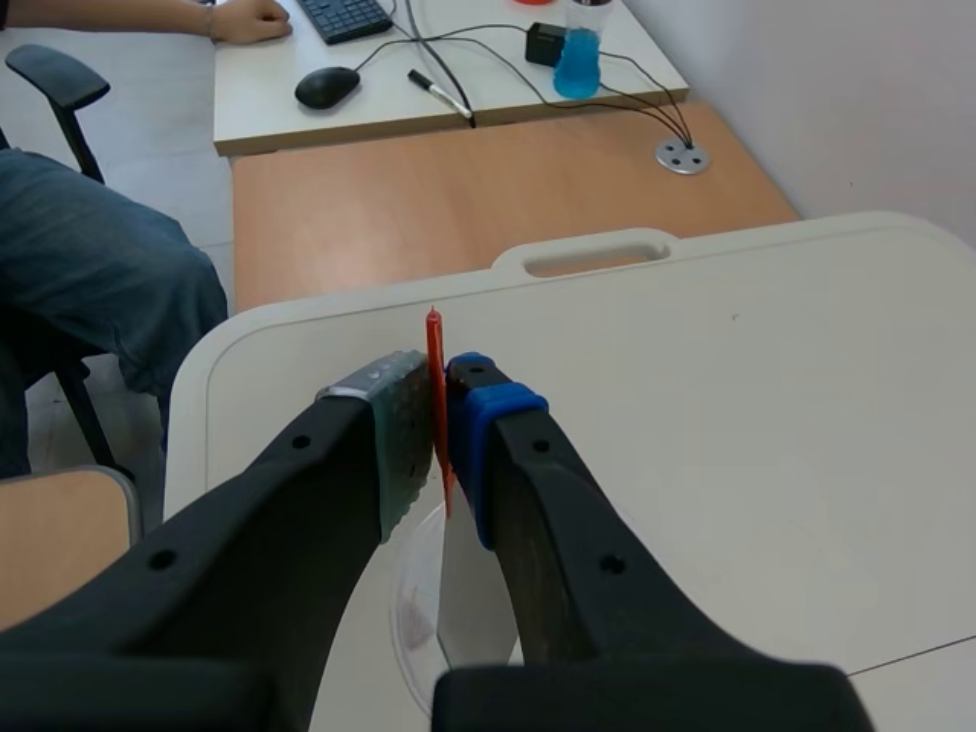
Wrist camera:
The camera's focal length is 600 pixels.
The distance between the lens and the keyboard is 93.7 centimeters.
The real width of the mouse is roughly 5.5 centimeters.
